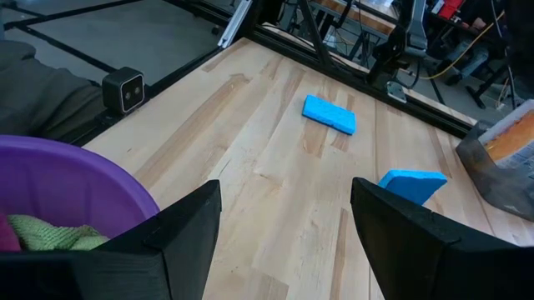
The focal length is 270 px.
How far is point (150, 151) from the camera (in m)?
0.34
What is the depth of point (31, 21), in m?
1.91
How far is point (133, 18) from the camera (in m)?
2.45
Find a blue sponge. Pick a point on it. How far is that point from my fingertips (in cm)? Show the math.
Where the fingertips would meet: pixel (292, 194), depth ≈ 10.9 cm
Blue sponge: pixel (319, 111), depth ≈ 51.5 cm
Forward = object depth − fingertip depth = 51.5 − 10.9 = 40.6 cm
Right of the fingertips ≈ 9.2 cm
Down from the fingertips ≈ -8.9 cm
Straight-line distance = √(forward² + right² + down²) = √(40.6² + 9.2² + (-8.9)²) = 42.6 cm
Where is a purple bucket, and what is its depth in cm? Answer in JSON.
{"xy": [65, 187], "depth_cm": 15.4}
